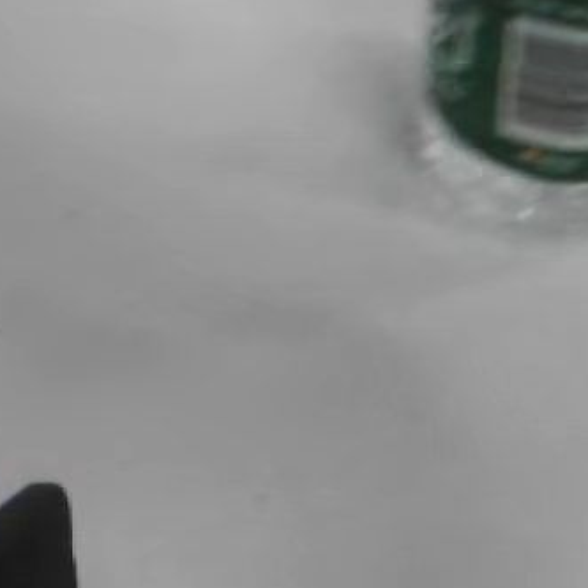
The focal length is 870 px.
> What lateral and vertical jog brings the TCP onto the line toward the bottle located at (x=565, y=62) in cm? Just the number. Count right and down as positive.
4.6, -5.4
> how far ahead along the gripper direction is the bottle located at (x=565, y=62)
In cm, please. Just the number.
9.8
